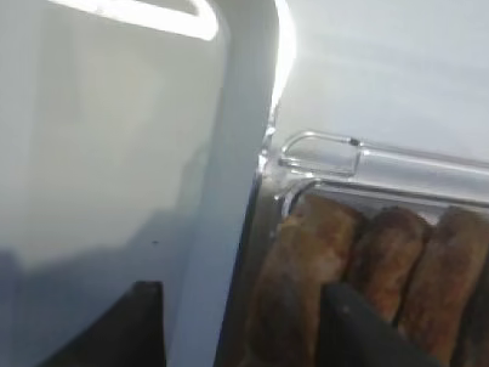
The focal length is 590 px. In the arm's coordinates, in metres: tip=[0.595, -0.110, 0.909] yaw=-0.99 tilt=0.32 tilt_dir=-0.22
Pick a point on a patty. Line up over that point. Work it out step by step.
Patty: at (282, 333)
Going straight down, the gripper lands at: (237, 317)
Offset right in the image: about 0.009 m
Offset up in the image: about -0.002 m
Image right, in the arm's axes = (cos(yaw), sin(yaw)) = (cos(-0.99), sin(-0.99)) = (0.549, -0.836)
Image up, in the arm's axes = (-sin(yaw), cos(yaw)) = (0.836, 0.549)
Move = offset right * image right + offset up * image up = 0.009 * (0.549, -0.836) + (-0.002) * (0.836, 0.549) = (0.003, -0.009) m
Target = tip + move = (0.595, -0.110) + (0.003, -0.009) = (0.598, -0.119) m
Length of the move = sqrt(0.003^2 + (-0.009)^2) = 0.009 m
Lined up before moving (within 0.02 m)? 0.009 < 0.02, so yes
